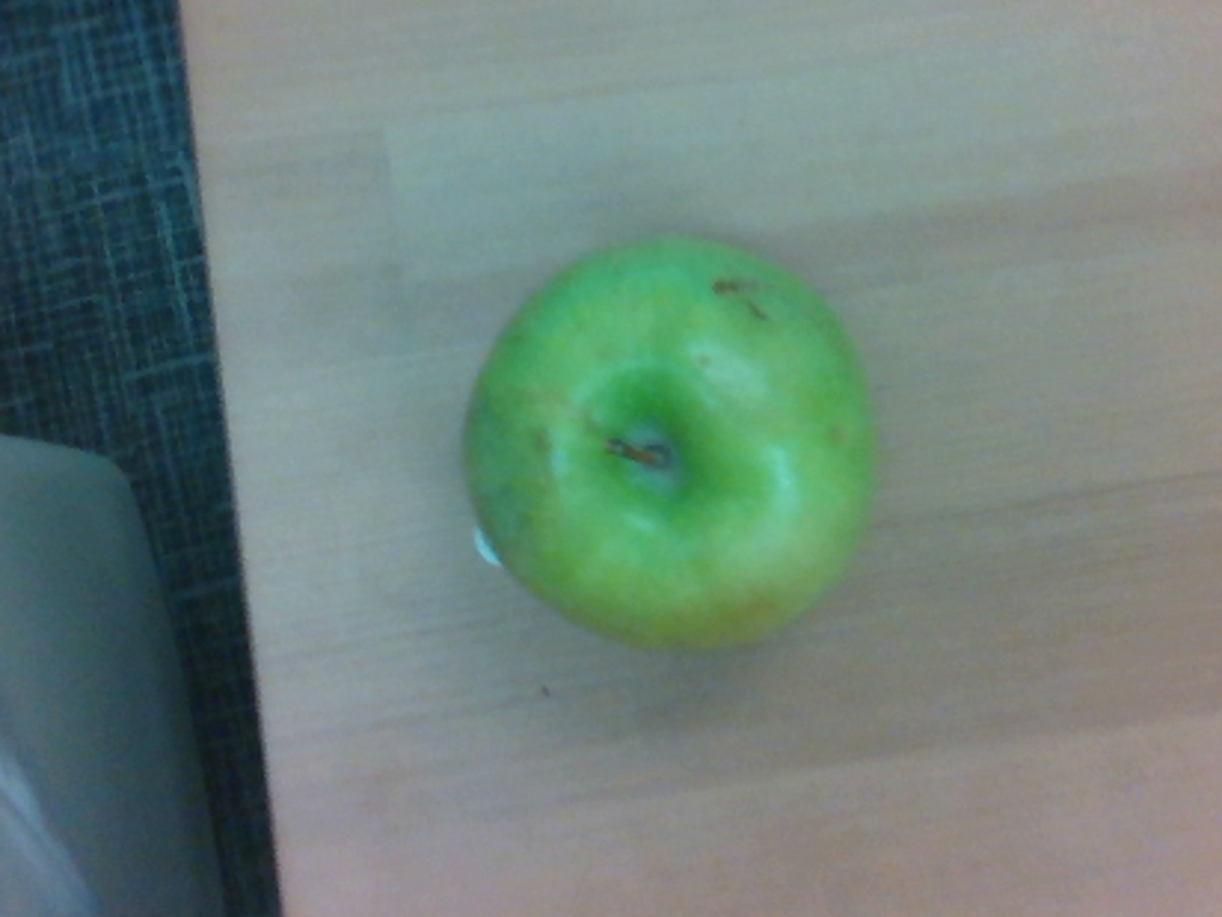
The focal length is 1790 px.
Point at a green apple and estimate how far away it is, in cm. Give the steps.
Position in the image: (668, 440)
Edge pixels: (670, 238), (670, 645)
Apparent size = 645 - 238 = 407 px
Actual size ~ 6.8 cm
Distance from the camera = focal length * actual size / apparent size = 1790 * 6.8 / 407 = 29.9 cm
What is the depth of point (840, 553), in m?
0.301
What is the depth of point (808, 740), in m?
0.347
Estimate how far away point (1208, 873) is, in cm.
34.6
